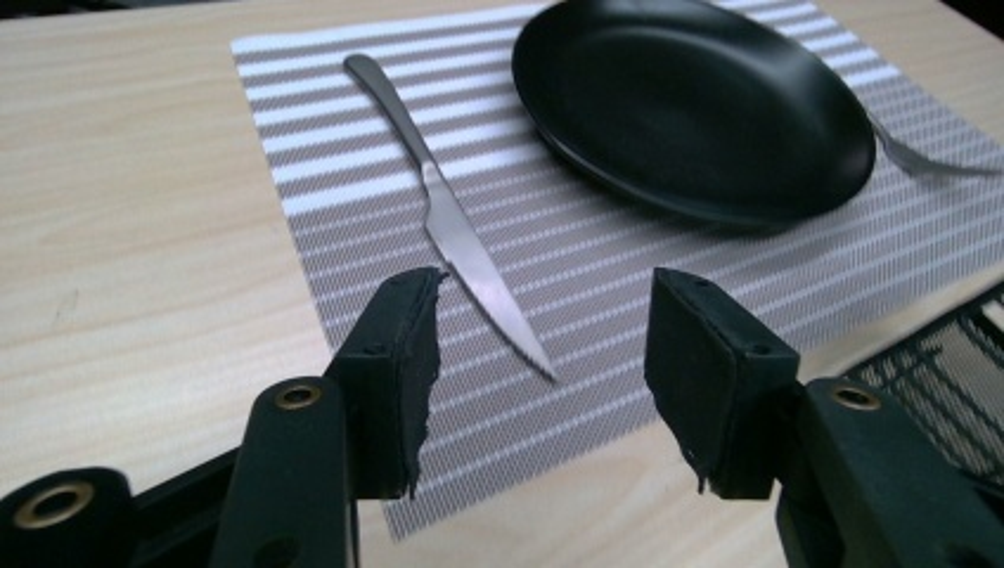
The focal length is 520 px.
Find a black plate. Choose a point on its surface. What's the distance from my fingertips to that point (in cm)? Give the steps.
Where the fingertips would meet: pixel (545, 318), depth ≈ 11.4 cm
Black plate: pixel (697, 100), depth ≈ 32.0 cm
Forward = object depth - fingertip depth = 32.0 - 11.4 = 20.6 cm
Right of the fingertips ≈ 11.2 cm
Down from the fingertips ≈ -12.3 cm
Straight-line distance = √(forward² + right² + down²) = √(20.6² + 11.2² + (-12.3)²) = 26.5 cm
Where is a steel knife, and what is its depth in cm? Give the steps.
Location: (458, 237)
Edge pixels: (426, 233), (463, 212)
Size in pixels = √((463 - 426)² + (233 - 212)²) = 43 px
True size ≈ 2.1 cm
Depth = focal length · true size / size in pixels = 520 · 2.1 / 43 = 25.4 cm
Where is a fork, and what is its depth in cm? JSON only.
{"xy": [922, 164], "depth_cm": 32.1}
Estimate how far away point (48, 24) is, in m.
0.30
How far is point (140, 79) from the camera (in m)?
0.28
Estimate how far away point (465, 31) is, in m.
0.35
